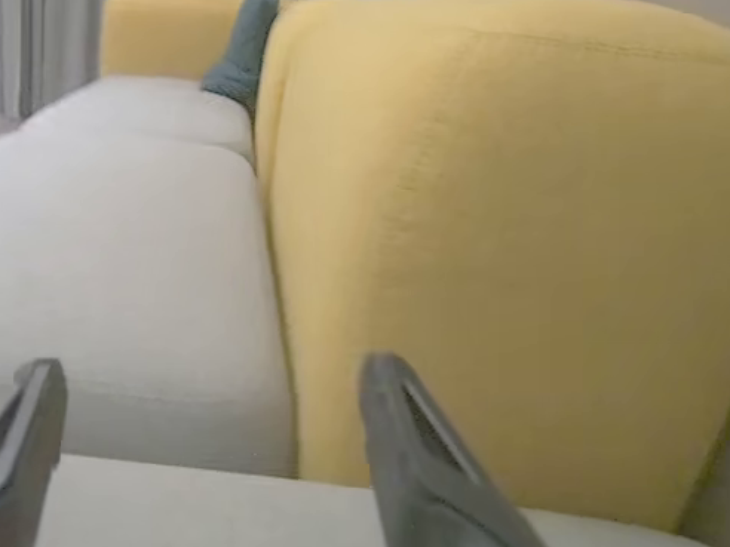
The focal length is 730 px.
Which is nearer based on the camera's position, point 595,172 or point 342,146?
point 595,172

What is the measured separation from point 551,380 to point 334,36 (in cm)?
67.5

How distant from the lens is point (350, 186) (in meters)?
0.608

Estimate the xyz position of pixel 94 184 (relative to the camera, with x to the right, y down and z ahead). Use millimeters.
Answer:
(-420, -142, 1098)

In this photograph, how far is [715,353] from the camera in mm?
583

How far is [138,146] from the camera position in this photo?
142.3 centimetres

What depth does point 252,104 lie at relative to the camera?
7.700 feet

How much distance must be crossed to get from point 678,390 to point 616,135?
0.660 ft

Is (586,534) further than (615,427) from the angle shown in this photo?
No

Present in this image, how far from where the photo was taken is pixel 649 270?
1.794ft

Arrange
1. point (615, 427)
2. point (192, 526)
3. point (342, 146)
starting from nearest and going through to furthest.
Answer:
point (192, 526)
point (615, 427)
point (342, 146)

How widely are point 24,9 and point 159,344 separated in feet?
11.145

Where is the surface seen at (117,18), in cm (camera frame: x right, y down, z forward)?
(-92.8, -97.3, 270.2)

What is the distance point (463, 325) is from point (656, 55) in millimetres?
212

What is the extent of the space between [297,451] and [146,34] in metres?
2.411

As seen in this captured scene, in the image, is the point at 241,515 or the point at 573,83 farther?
the point at 573,83

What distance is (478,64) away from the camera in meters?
0.520

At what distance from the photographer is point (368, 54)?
0.729 metres

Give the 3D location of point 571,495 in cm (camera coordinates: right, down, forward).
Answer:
(15.9, 17.6, 61.0)

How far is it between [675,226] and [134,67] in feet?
8.394

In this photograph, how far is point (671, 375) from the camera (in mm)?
582

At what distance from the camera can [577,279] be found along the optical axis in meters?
0.542

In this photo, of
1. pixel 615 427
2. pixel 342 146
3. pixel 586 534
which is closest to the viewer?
pixel 586 534
